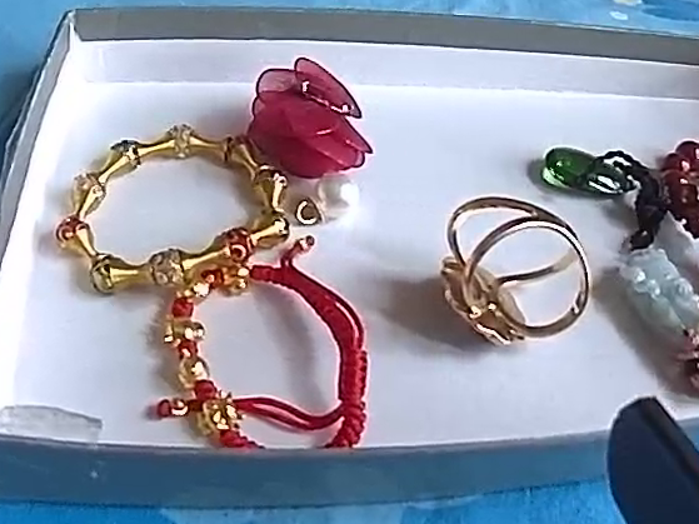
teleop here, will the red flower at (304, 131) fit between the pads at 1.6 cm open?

no

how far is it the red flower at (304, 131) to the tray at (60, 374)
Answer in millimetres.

99 mm

